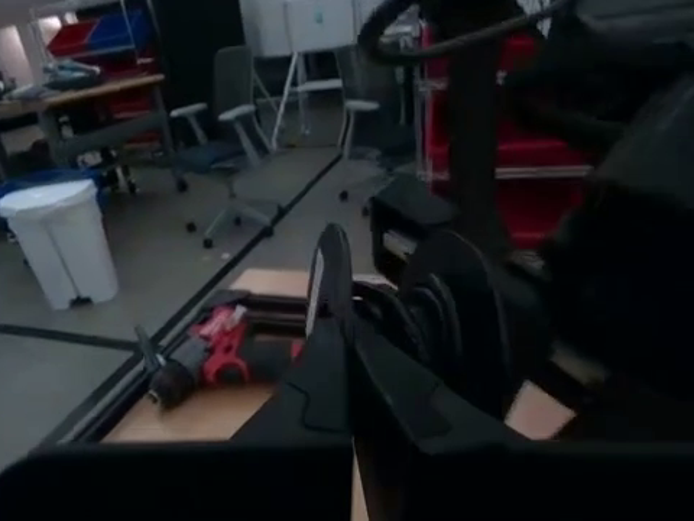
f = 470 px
Determine whether point (175, 308) is positioned at a distance of less than 3 ft from the camera. Answer yes or no.
No
what depth is point (513, 353) at
In feet, please.
0.5 ft
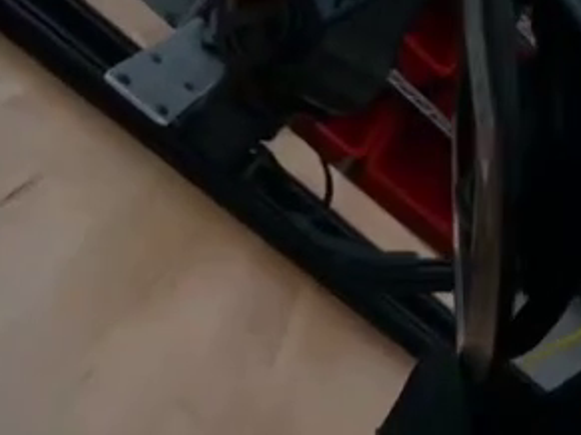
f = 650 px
Determine whether point (252, 330) is positioned at a distance of less than 1.9 ft from the camera. Answer yes or no.
Yes
what depth is point (84, 64) at
In feet, please.
1.5 ft
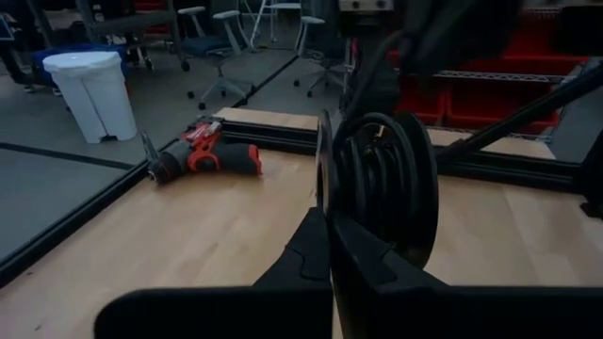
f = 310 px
Determine whether point (154, 17) is positioned at a distance of less than 30 ft from the camera. Answer yes or no.
Yes
what depth is point (313, 120) at
In feet, please.
2.4 ft
